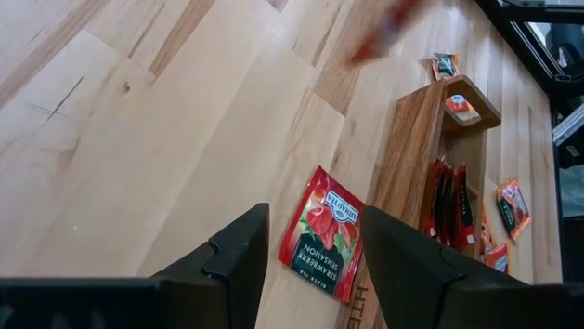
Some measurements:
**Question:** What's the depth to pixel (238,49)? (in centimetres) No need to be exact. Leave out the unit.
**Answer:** 22

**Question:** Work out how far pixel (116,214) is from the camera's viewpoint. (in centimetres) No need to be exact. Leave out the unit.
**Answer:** 15

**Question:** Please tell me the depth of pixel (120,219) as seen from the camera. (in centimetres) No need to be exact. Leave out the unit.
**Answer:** 15

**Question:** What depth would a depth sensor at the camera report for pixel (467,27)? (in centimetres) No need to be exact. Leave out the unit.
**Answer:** 45

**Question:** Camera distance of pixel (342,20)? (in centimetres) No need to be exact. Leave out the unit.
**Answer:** 29

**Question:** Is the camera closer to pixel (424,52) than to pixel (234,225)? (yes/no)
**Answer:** no

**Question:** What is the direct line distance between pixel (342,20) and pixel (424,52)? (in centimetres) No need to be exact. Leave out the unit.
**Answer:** 13

